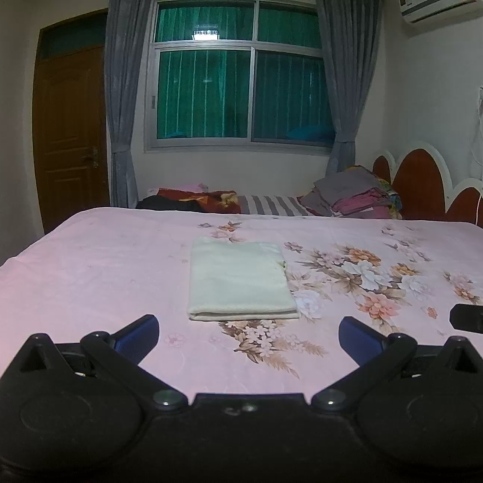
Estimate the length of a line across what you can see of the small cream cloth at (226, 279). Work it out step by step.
Real span ≈ 17.9 cm
Edge pixels: (189, 279), (287, 279)
Apparent span = 287 − 189 = 98 px
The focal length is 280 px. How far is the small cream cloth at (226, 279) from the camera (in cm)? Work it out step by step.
Depth = focal length × real span ÷ apparent span = 280 × 17.9 ÷ 98 = 51.1 cm
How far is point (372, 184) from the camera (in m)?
1.828
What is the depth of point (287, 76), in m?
2.031
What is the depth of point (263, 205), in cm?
210.0
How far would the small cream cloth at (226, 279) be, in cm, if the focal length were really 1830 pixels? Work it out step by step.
Depth = focal length × real span ÷ apparent span = 1830 × 17.9 ÷ 98 = 334.3 cm
